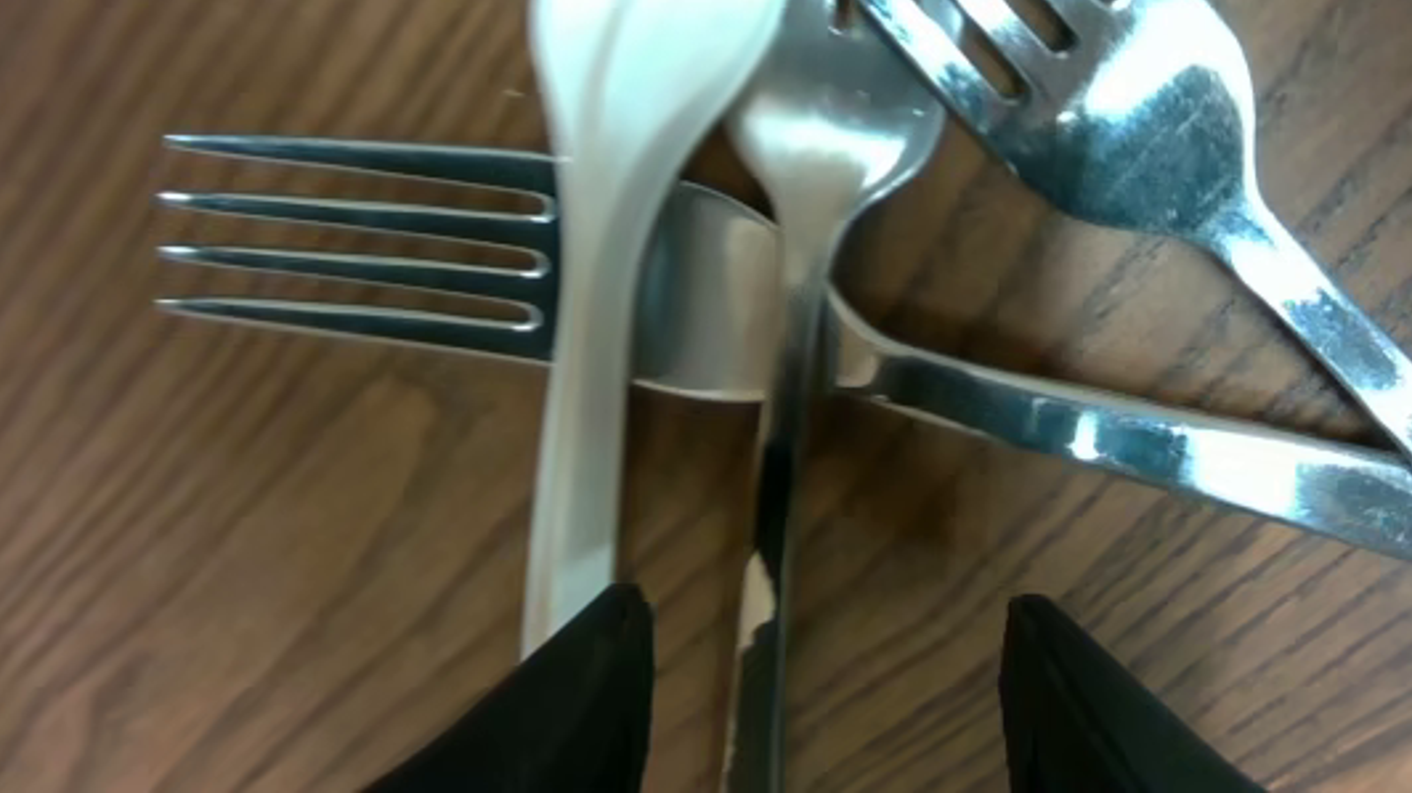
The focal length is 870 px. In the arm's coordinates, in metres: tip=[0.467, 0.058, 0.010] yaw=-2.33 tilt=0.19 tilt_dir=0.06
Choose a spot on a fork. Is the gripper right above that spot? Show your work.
Fork: at (1121, 131)
Where the gripper would land: (842, 540)
Gap right in the picture ≈ 0.028 m
Gap up in the picture ≈ 0.053 m
Picture right, in the arm's axes = (cos(yaw), sin(yaw)) = (cos(-2.33), sin(-2.33)) = (-0.688, -0.725)
Picture up, in the arm's axes = (-sin(yaw), cos(yaw)) = (0.725, -0.688)
Move = gap right × picture right + gap up × picture up = 0.028 × (-0.688, -0.725) + 0.053 × (0.725, -0.688) = (0.019, -0.057) m
New position = tip + move = (0.467, 0.058) + (0.019, -0.057) = (0.486, 0.001) m
Length of the move = √(0.019² + (-0.057)²) = 0.060 m
Lined up (within 0.02 m)? 0.060 ≥ 0.02, so no
